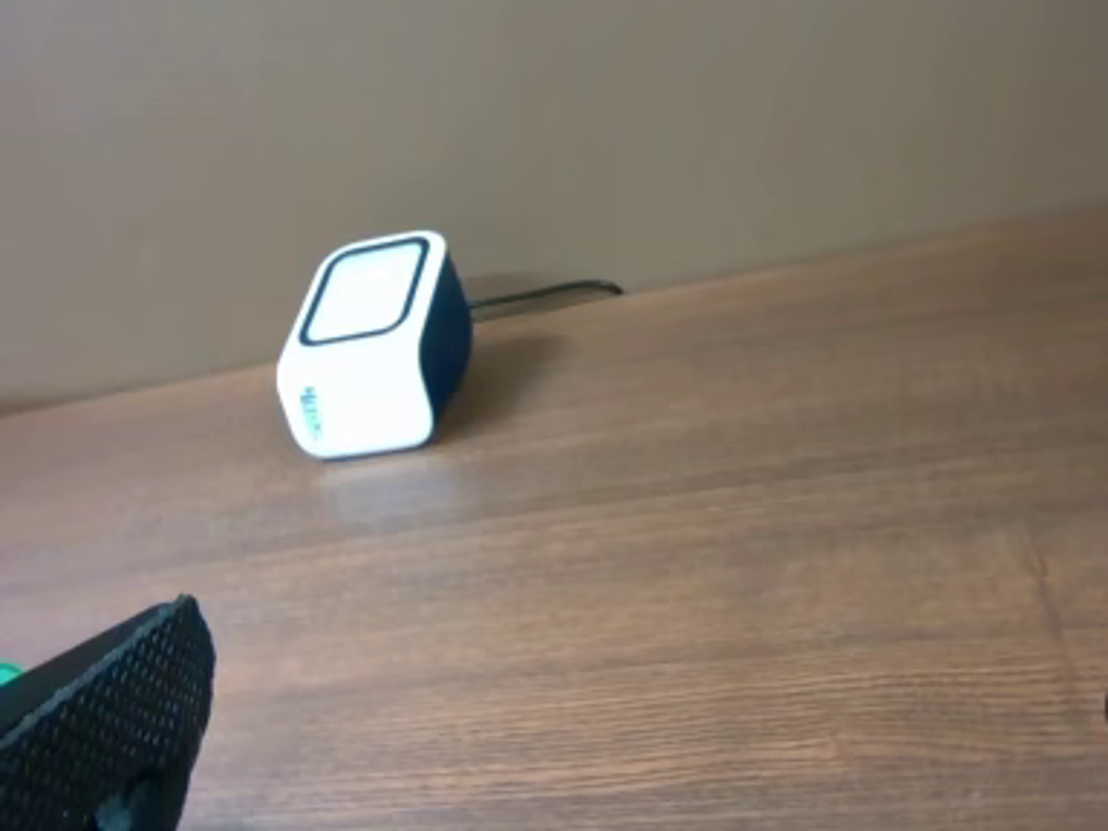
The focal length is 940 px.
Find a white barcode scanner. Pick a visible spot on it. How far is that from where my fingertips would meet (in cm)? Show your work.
Where the fingertips would meet: at (659, 652), depth: about 9.5 cm
White barcode scanner: at (376, 350), depth: about 51.1 cm
Ahead = object depth - fingertip depth = 51.1 - 9.5 = 41.6 cm
Right of the fingertips: about -15.5 cm
Down from the fingertips: about -1.2 cm
Distance = sqrt(ahead^2 + right^2 + down^2) = sqrt(41.6^2 + (-15.5)^2 + (-1.2)^2) = 44.4 cm
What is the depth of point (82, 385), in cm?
72.5
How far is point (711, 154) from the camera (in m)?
0.599
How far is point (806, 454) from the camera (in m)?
0.431
